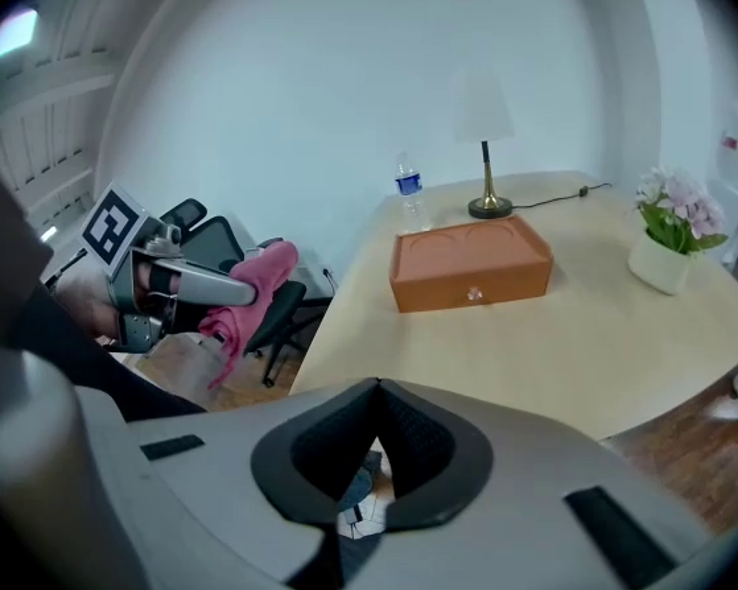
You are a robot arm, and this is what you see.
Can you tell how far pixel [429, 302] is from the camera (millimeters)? Roughly 307 mm
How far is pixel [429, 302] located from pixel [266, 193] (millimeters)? Roughly 1265 mm
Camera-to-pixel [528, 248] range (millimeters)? Roughly 241 mm
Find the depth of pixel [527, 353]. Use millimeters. Roughly 207 mm
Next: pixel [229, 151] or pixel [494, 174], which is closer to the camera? Pixel [494, 174]
